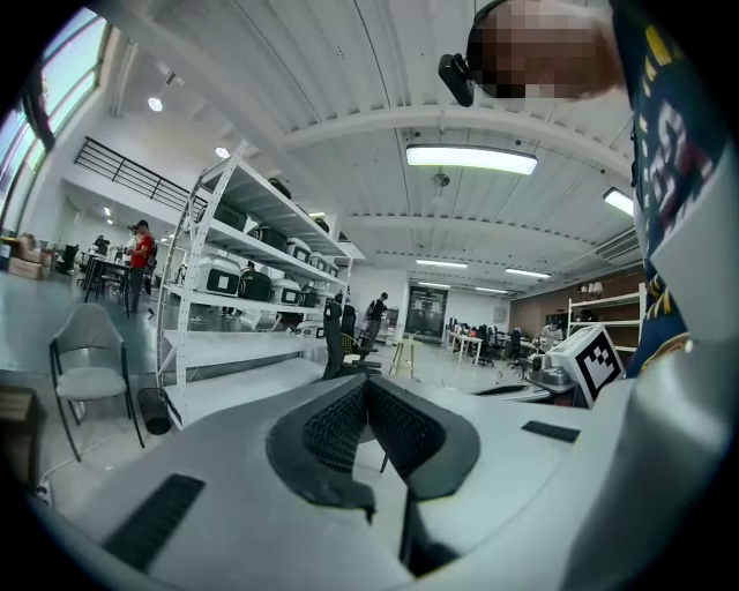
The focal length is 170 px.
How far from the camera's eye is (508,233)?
249.6 cm

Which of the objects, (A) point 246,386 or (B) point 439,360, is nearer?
(A) point 246,386

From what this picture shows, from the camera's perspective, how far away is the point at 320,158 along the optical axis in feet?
6.360

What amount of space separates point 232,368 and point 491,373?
5.121 meters

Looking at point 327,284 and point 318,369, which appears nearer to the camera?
point 318,369

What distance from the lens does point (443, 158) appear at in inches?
50.96

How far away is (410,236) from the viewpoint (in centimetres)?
385.7

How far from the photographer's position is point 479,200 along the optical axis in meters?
2.167

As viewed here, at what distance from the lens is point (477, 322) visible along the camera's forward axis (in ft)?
17.545

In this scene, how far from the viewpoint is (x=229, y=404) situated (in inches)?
39.94

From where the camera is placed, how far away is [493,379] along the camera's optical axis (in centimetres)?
319.5

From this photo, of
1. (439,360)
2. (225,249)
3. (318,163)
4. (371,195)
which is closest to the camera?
(225,249)

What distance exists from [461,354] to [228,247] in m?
5.583

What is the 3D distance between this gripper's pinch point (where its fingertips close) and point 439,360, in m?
5.193

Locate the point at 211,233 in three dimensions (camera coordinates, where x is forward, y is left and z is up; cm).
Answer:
(97.0, 109.7, 41.2)

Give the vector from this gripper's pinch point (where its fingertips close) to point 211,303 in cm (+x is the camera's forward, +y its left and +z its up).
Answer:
(70.9, 90.2, -1.2)

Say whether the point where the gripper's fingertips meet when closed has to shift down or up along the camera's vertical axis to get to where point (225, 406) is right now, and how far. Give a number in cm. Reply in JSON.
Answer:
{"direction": "down", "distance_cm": 82.4}

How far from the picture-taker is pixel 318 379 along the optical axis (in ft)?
6.722

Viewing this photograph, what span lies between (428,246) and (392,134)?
307.6 cm

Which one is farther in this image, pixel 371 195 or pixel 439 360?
pixel 439 360

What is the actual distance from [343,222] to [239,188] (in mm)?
2410

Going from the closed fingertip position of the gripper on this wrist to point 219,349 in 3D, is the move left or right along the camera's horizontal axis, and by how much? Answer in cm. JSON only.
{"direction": "left", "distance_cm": 103.5}

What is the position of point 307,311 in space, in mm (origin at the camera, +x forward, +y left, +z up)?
(1755, 610, -201)

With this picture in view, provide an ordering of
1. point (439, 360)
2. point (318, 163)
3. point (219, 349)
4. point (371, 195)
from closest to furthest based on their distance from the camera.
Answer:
point (219, 349) → point (318, 163) → point (371, 195) → point (439, 360)

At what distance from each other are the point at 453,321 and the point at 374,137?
5.576m

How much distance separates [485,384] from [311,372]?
3.267 m

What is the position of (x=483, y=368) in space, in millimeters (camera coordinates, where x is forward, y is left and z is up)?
(3985, -3126, -2077)
